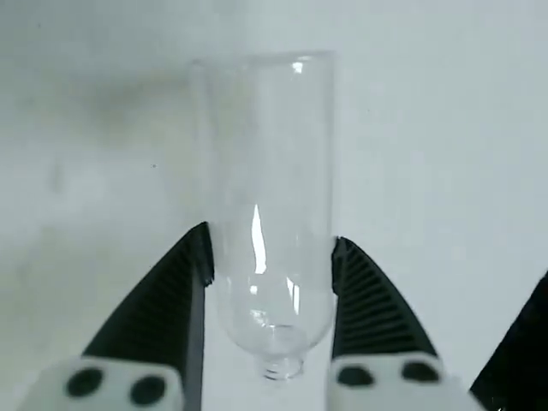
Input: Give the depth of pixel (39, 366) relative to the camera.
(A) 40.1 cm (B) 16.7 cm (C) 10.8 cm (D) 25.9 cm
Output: (B)
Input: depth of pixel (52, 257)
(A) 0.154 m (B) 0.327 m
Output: (A)
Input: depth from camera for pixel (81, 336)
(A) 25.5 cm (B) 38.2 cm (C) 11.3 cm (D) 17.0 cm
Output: (D)
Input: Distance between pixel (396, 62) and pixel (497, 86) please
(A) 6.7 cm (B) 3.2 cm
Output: (A)
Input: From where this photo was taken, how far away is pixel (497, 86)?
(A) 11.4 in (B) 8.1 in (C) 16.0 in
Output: (B)
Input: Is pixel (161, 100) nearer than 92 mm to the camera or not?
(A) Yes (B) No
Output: (B)
